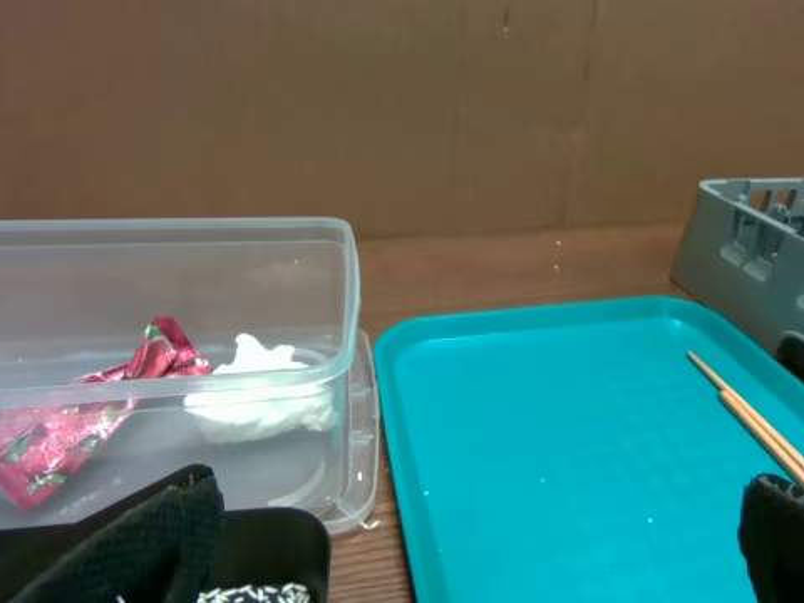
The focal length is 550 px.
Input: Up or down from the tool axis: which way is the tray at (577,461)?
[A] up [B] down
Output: B
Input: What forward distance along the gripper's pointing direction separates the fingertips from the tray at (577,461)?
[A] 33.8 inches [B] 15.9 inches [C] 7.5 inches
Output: C
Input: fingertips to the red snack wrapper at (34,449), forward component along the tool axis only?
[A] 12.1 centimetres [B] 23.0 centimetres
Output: A
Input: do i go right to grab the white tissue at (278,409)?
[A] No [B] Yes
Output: A
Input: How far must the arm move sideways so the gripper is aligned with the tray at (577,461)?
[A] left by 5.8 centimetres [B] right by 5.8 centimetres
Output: B
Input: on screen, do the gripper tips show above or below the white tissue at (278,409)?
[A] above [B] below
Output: B
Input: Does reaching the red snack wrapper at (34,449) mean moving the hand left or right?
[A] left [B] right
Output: A
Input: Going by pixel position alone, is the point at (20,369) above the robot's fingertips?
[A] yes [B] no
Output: A
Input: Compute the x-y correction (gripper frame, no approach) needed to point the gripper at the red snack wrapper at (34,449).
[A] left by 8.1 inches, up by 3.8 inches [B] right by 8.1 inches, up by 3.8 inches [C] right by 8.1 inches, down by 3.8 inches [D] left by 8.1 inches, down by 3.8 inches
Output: D
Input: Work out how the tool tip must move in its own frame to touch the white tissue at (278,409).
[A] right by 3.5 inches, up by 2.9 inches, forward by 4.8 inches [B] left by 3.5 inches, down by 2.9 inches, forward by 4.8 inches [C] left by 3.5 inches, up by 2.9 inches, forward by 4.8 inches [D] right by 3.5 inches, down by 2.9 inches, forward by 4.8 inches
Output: B
